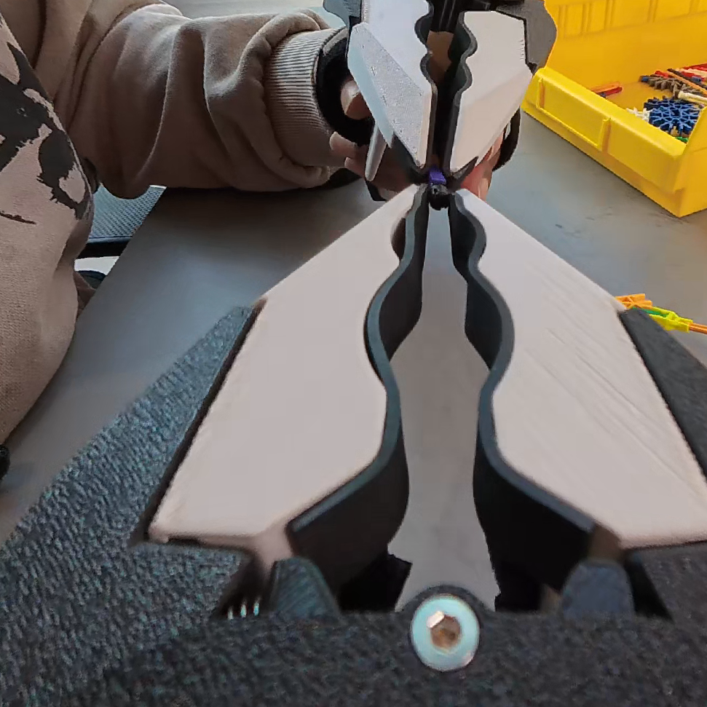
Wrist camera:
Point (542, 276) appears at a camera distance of 99 mm.
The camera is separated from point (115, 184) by 407 mm.
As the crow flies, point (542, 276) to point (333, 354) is 40 mm.
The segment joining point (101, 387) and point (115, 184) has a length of 177 mm.
